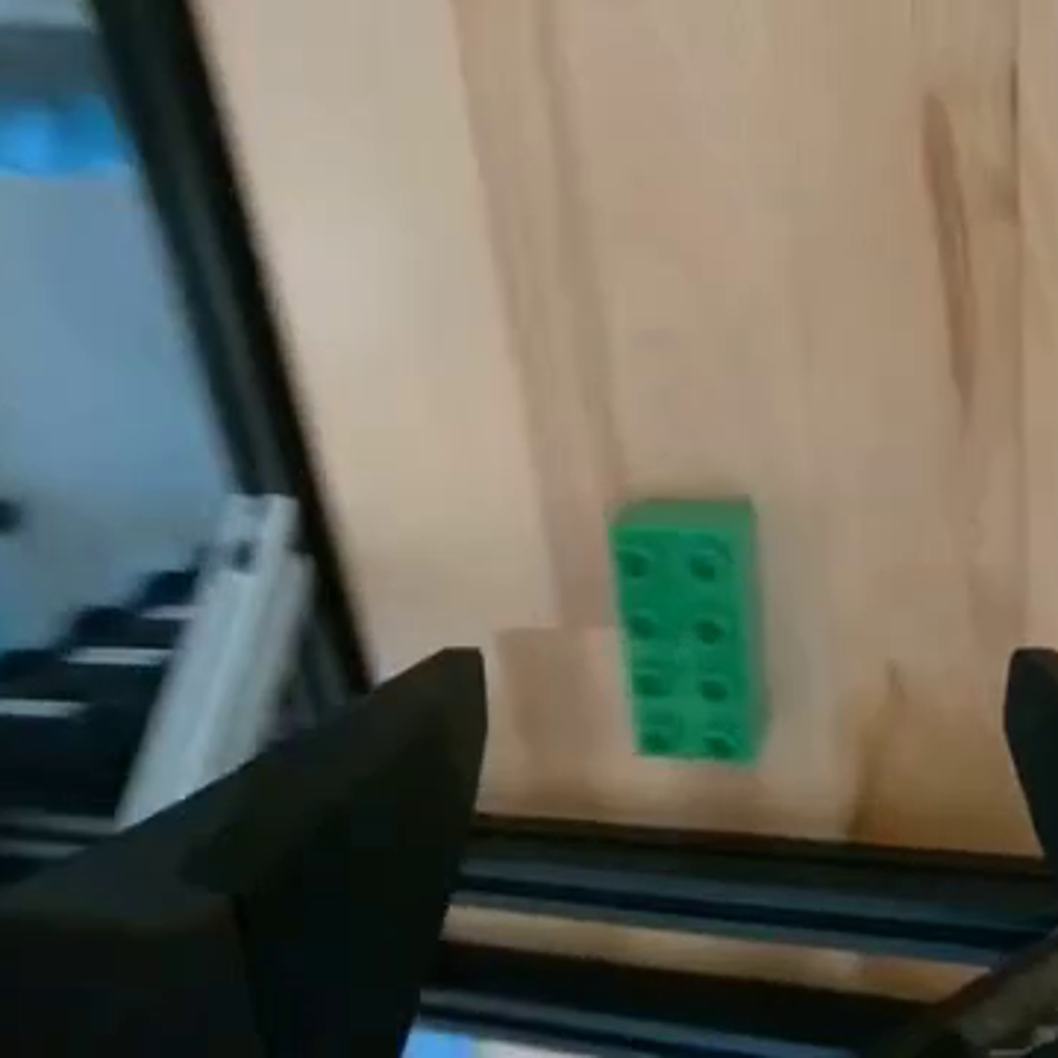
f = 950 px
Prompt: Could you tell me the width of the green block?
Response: I'd say 1.3 inches.

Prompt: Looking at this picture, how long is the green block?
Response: About 2.5 inches, I think.

